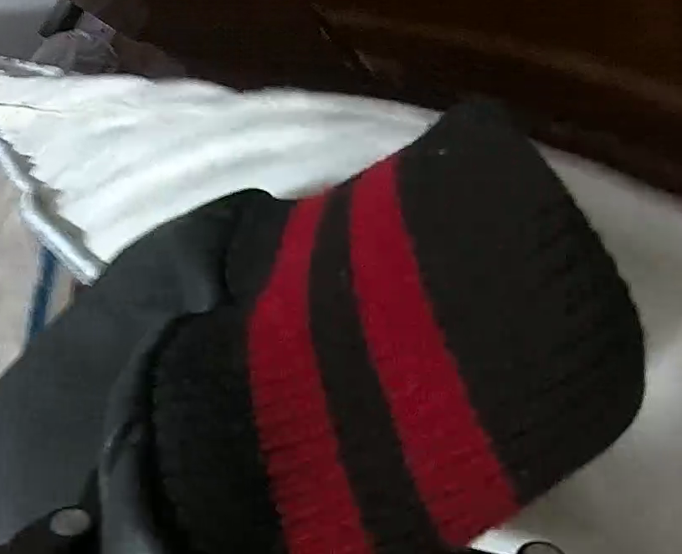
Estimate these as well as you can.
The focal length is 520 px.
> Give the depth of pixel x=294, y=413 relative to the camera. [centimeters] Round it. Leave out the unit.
7
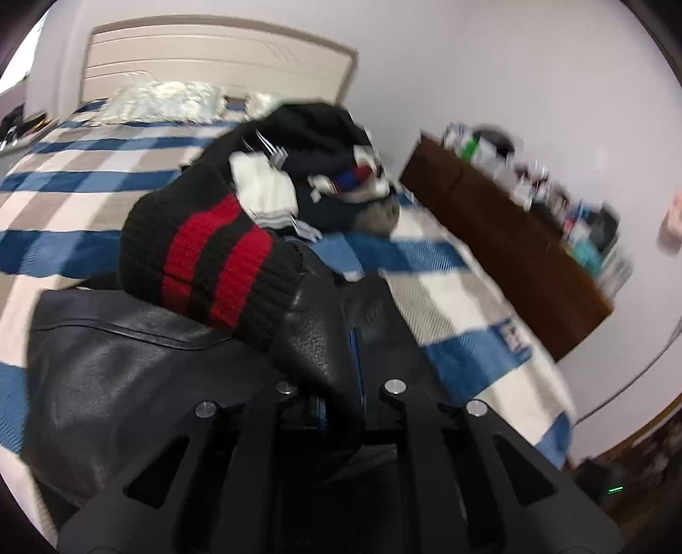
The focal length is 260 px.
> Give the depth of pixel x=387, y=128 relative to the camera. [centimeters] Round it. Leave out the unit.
179
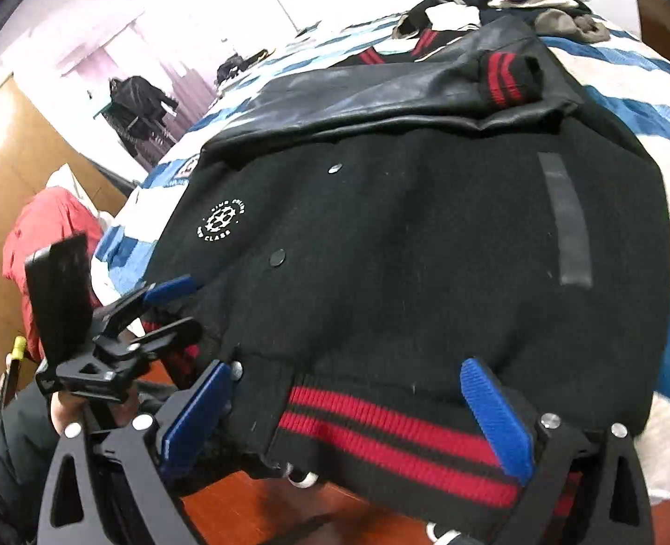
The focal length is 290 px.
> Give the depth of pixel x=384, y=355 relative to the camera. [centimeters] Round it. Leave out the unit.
14
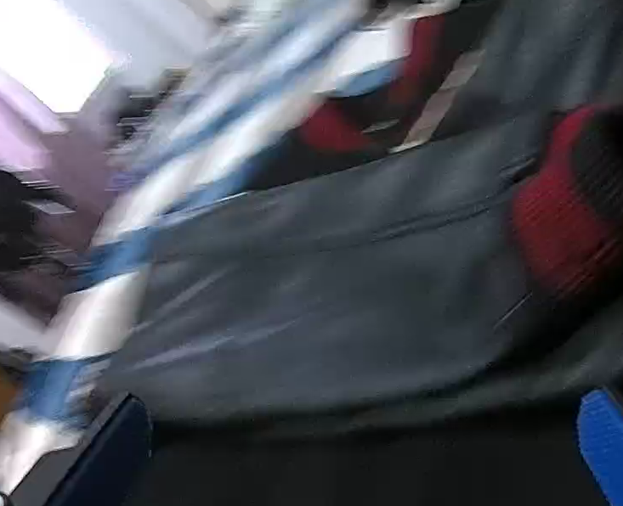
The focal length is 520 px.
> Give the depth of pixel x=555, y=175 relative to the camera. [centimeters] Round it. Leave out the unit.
18
